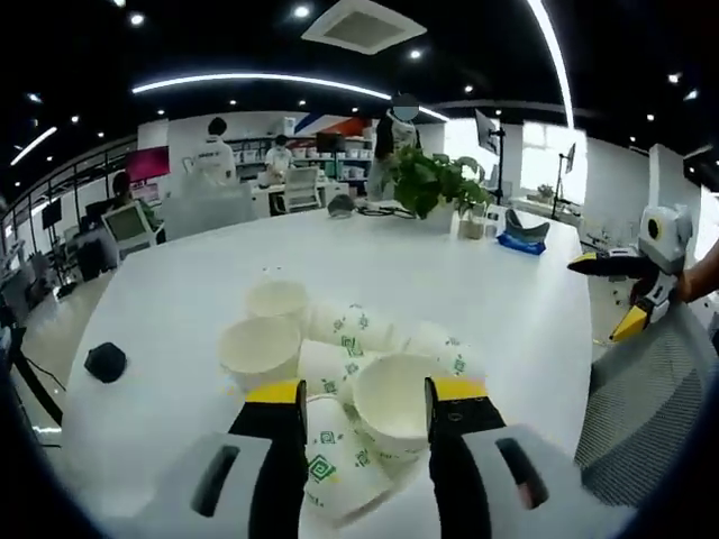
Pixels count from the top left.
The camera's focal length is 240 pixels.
[INFO] depth of the spot at (385, 89): 161 inches
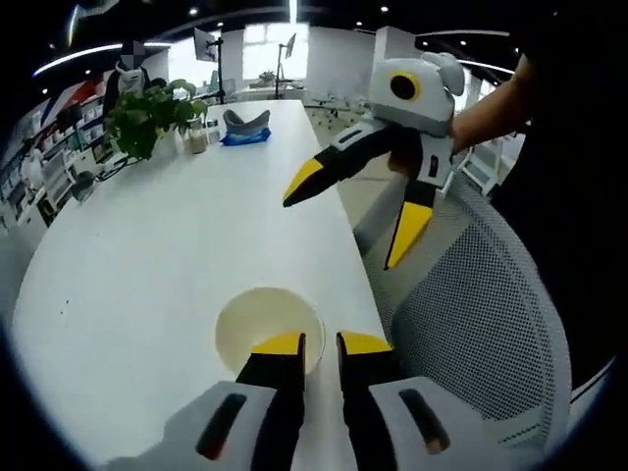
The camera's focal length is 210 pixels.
[INFO] depth of the spot at (333, 244): 13 inches
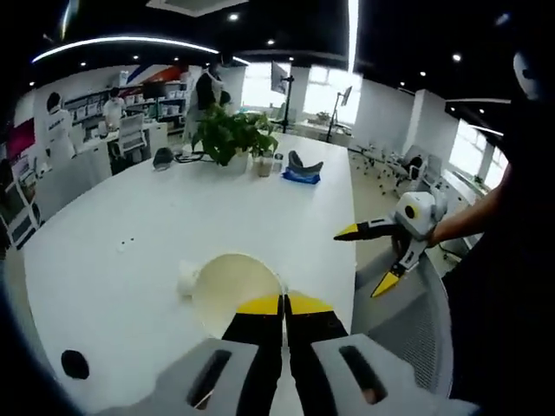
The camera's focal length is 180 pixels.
[INFO] depth of the spot at (352, 324): 13 inches
